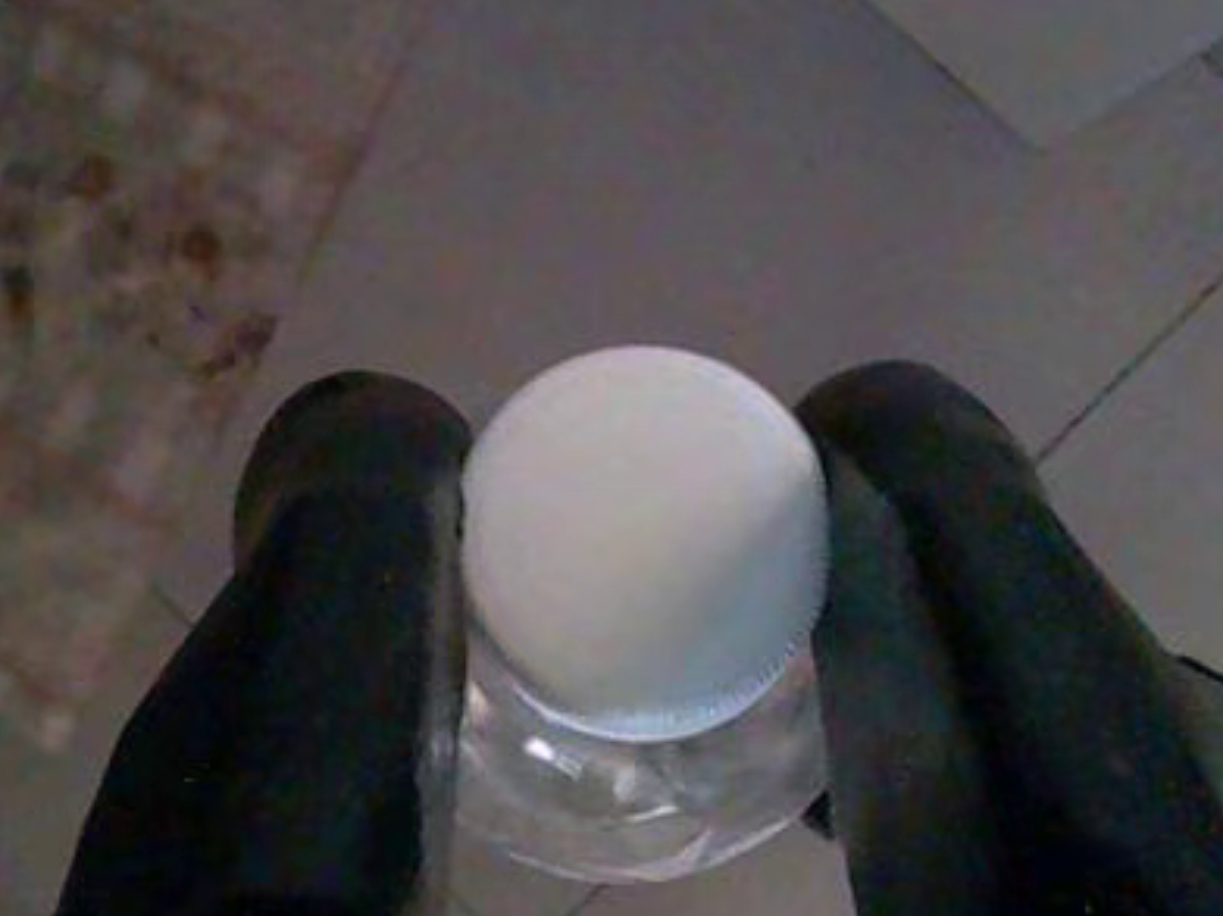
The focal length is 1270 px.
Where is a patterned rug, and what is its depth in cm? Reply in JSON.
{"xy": [10, 139], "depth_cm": 70.9}
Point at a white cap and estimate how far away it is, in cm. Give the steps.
Location: (642, 489)
Endpoints: (644, 348), (644, 739)
Span in pixels = 739 - 348 = 391 px
True span ~ 2.7 cm
Depth = focal length * true span / span in pixels = 1270 * 2.7 / 391 = 8.8 cm
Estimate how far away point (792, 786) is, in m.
0.105
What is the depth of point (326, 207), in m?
0.687
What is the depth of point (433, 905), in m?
0.064
